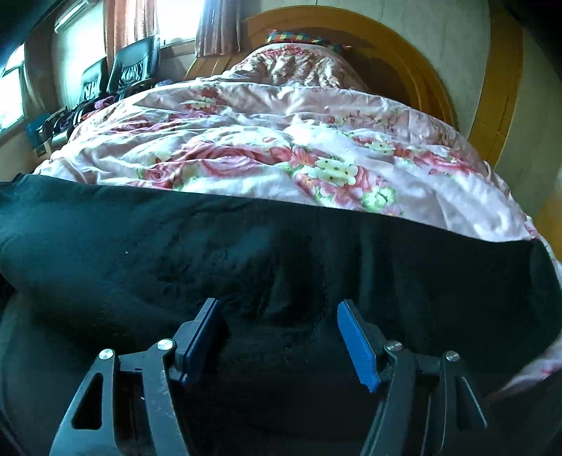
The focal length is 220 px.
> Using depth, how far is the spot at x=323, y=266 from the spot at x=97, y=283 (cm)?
About 16.3 centimeters, straight-line.
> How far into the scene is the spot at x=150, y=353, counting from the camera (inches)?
2.5 inches from the camera.
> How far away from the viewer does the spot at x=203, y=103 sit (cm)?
Approximately 38.8 centimeters.
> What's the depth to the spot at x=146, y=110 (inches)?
Maybe 13.4 inches.
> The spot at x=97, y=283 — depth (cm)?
That's 11.3 centimeters.
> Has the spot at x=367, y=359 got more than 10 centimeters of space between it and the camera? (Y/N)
N.
